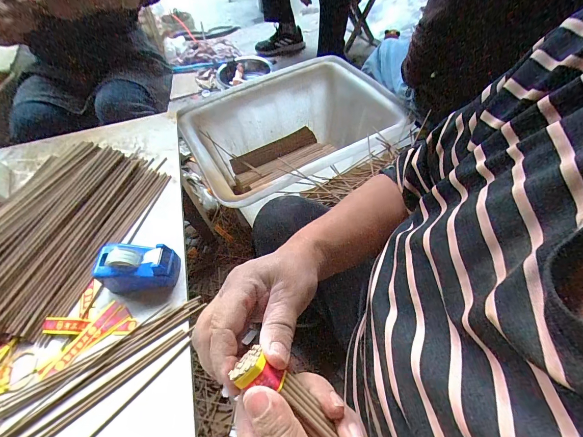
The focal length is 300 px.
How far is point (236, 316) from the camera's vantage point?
19.3cm

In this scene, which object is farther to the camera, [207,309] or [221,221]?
[221,221]

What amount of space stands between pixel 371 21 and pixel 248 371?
5.990ft

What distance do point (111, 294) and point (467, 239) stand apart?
455 millimetres

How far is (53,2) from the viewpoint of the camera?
0.709 meters

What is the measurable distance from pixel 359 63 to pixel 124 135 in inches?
56.05

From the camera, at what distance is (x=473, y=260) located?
18.0cm

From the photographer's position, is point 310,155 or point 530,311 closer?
point 530,311

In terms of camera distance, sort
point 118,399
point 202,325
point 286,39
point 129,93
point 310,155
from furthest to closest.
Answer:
1. point 286,39
2. point 310,155
3. point 129,93
4. point 118,399
5. point 202,325

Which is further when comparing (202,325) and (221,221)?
(221,221)

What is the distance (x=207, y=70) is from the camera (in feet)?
5.326

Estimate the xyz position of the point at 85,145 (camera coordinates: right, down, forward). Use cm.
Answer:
(-37.7, -13.3, 54.8)

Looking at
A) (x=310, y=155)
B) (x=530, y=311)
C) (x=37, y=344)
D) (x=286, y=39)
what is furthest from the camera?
(x=286, y=39)

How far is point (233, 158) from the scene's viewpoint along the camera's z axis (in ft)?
3.316

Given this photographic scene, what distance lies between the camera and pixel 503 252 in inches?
6.51

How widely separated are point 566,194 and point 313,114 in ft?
3.265

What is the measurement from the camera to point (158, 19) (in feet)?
6.658

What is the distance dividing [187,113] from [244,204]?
393mm

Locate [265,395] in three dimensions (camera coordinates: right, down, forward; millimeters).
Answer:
(-14, 97, 164)

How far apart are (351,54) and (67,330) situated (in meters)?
1.649

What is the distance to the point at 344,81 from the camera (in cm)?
100.5

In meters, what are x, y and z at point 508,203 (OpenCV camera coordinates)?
(0.121, -0.008, 0.166)

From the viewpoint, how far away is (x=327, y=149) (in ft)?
3.282
